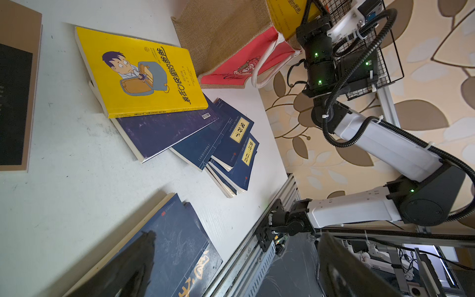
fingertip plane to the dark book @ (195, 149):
10.4 inches
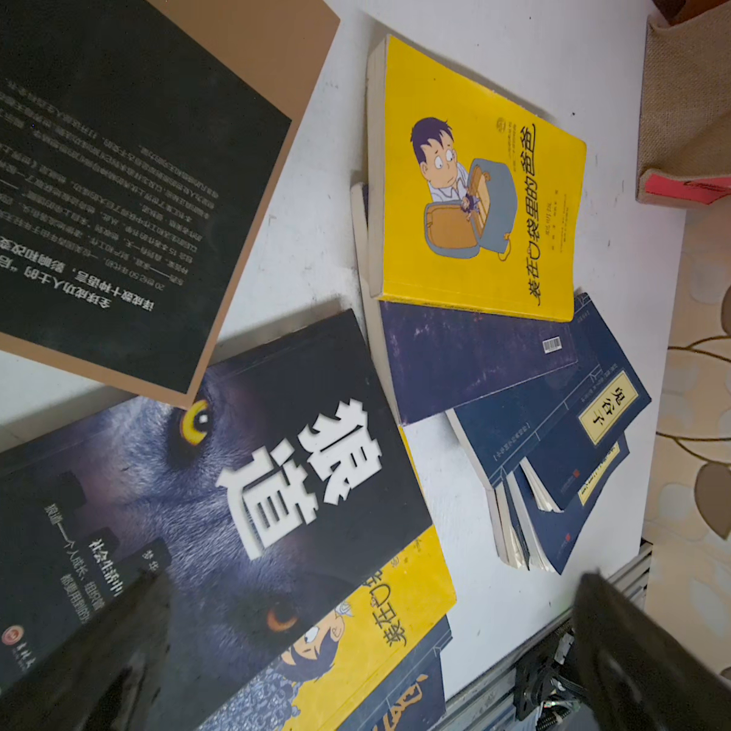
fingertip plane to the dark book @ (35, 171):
4.3 inches
